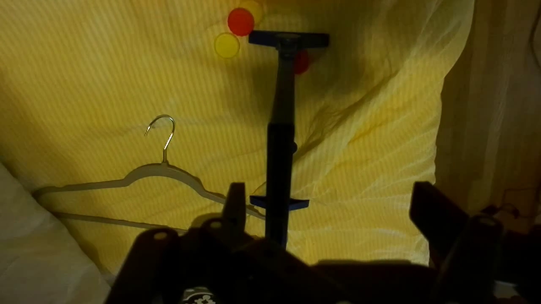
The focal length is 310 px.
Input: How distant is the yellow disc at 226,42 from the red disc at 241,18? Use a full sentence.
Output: The red disc at 241,18 and the yellow disc at 226,42 are 3.5 cm apart.
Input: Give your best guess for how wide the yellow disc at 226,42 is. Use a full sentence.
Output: The physical width of the yellow disc at 226,42 comes out to 3.1 cm.
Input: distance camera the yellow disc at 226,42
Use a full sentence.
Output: From the look of it, the yellow disc at 226,42 is 38.7 cm from the camera.
